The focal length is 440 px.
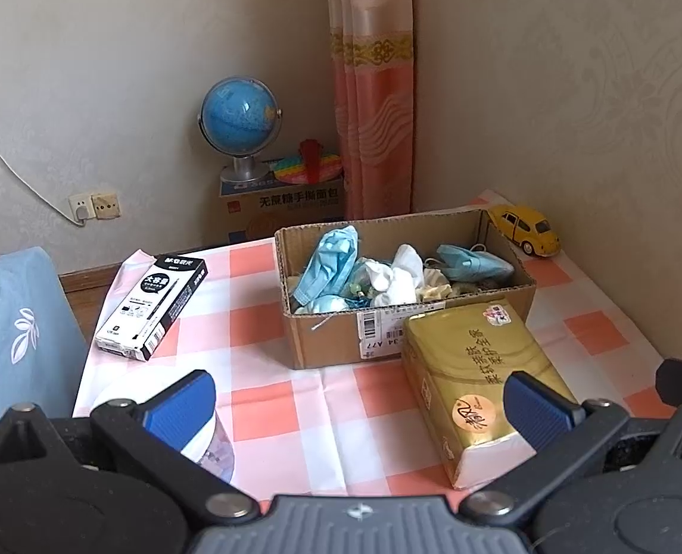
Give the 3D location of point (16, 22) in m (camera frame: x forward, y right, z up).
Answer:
(0.868, -0.959, 0.730)

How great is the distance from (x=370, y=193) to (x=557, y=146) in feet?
1.789

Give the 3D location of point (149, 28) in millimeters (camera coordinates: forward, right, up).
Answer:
(1019, -546, 693)

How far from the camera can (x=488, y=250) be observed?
467 mm

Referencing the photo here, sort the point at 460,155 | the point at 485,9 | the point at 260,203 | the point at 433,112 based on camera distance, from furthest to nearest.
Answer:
the point at 260,203 > the point at 433,112 > the point at 460,155 > the point at 485,9

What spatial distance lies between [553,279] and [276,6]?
106.6 centimetres

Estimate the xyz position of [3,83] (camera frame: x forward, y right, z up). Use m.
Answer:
(0.952, -1.030, 0.576)

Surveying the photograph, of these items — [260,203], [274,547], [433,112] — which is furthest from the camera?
[260,203]

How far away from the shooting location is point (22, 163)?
1.112 m

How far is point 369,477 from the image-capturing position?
30.4 centimetres

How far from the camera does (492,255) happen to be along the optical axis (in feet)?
1.387

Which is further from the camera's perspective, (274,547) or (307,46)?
(307,46)

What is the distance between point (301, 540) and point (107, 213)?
1.475 metres

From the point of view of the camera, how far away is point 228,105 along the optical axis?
1.032 metres

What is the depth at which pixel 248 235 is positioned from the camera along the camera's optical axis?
1.193 m

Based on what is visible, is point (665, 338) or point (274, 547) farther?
point (665, 338)

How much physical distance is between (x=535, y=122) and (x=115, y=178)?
3.954 feet

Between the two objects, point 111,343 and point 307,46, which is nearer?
point 111,343

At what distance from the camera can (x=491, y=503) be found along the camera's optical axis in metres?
0.060

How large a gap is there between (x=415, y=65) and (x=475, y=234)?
577 millimetres

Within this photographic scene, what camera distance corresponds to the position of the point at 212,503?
2.42 inches

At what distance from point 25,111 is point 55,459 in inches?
56.25

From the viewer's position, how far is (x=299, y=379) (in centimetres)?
38.8
